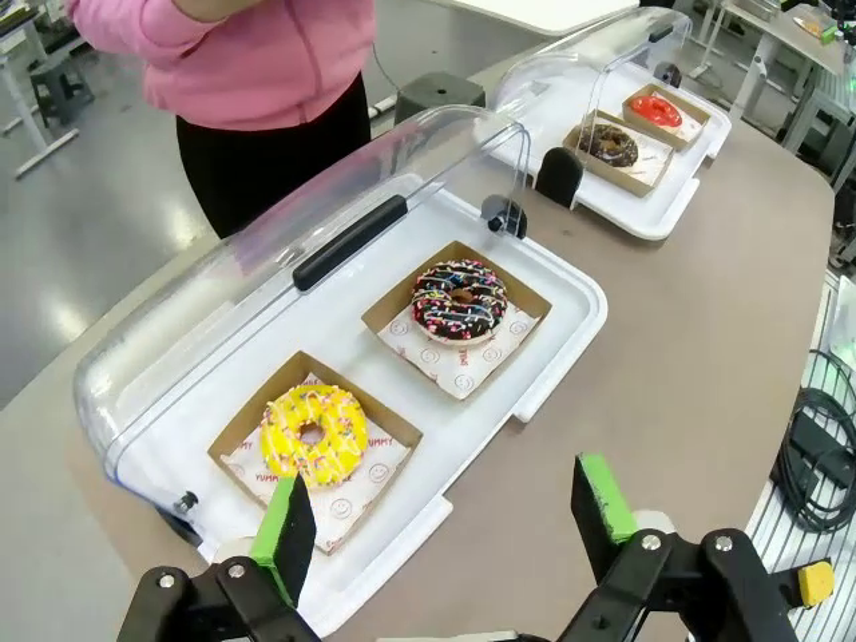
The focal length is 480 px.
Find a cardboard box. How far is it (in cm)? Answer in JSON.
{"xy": [649, 90], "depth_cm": 74.1}
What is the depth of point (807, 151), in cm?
205.9
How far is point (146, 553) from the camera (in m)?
0.358
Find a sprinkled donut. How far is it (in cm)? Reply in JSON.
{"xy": [459, 304], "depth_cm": 46.2}
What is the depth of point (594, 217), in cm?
58.9
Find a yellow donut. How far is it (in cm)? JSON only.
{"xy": [325, 462], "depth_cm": 38.0}
